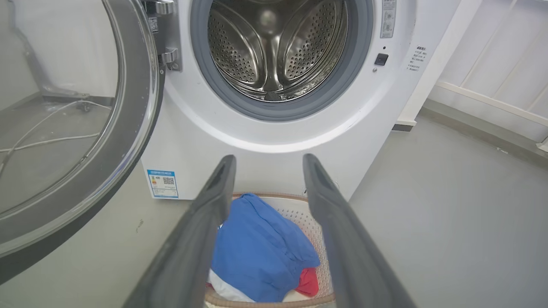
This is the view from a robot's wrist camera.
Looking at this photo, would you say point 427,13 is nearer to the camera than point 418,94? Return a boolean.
True
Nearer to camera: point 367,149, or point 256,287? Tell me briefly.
For point 367,149 versus point 256,287, closer to the camera is point 256,287.
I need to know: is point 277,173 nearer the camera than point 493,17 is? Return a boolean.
True
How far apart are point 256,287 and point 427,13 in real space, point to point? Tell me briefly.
As the crow flies, point 256,287 to point 427,13 is 60.6 cm.
